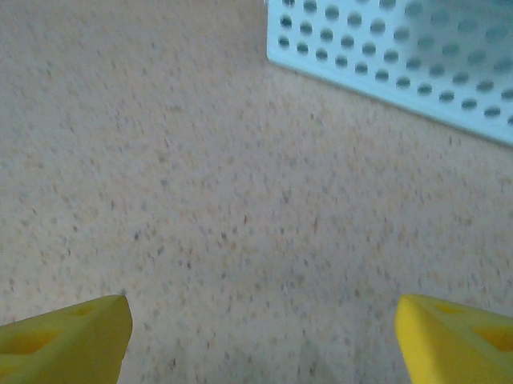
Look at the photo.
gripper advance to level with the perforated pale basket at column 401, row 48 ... 6 inches
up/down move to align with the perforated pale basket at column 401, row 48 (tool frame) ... 3 inches up
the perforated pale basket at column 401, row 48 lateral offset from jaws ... 3 inches to the right
